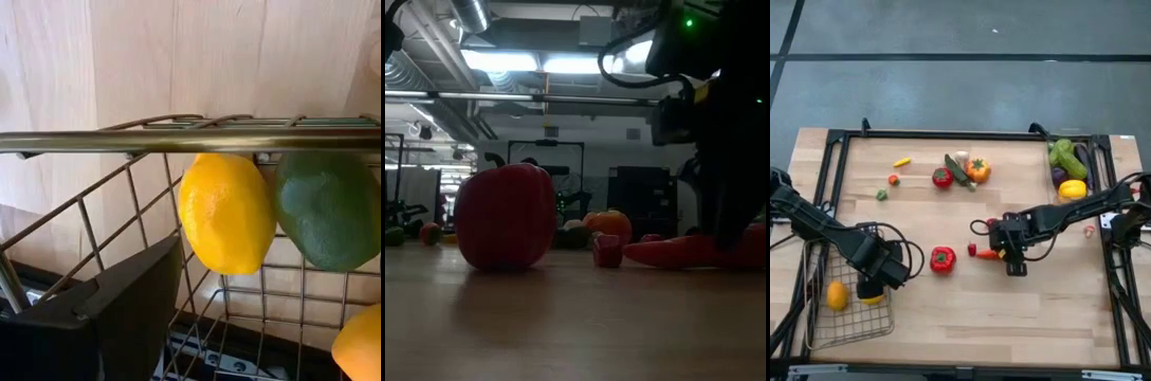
Along the approach vector, what's the offset from the TCP to the dark green round fruit at pixel (331, 212)?
Answer: 4.4 cm
Please report the left/right offset of the dark green round fruit at pixel (331, 212) from the gripper.
Answer: Right by 3.1 cm
